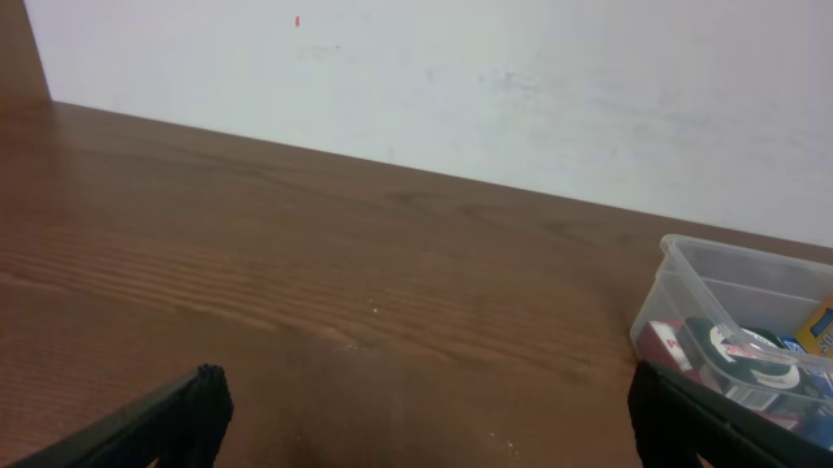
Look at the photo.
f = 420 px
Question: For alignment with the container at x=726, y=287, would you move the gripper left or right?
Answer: right

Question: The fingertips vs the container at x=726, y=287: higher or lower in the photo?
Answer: lower

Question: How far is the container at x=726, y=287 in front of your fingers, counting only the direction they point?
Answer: 234 mm

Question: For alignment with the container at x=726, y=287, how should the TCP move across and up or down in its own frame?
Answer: right: 265 mm; down: 128 mm

